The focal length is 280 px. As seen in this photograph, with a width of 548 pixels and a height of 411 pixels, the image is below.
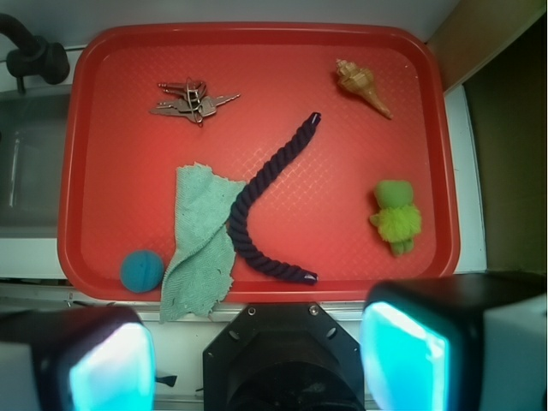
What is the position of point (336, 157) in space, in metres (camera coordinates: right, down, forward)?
(0.085, -0.059, 0.316)

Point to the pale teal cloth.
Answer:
[202, 239]

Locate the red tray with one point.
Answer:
(258, 36)

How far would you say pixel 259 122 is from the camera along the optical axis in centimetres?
31.9

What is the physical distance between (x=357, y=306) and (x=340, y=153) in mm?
167

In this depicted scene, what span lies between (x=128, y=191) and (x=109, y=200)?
2.4cm

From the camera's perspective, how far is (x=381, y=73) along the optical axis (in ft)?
1.075

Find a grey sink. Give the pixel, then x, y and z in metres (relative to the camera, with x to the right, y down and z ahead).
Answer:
(26, 167), at (-0.280, -0.050, 0.317)

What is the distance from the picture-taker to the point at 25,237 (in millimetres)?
310

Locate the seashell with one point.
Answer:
[363,86]

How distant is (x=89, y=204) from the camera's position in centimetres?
30.8

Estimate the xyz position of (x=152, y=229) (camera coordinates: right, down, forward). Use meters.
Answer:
(-0.117, 0.022, 0.306)

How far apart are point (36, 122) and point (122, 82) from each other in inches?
4.68

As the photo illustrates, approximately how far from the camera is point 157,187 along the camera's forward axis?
1.021 feet

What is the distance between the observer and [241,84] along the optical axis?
1.062ft

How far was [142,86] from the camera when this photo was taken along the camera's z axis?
12.70 inches

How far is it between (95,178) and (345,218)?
28.3 cm

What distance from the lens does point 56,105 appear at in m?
0.324
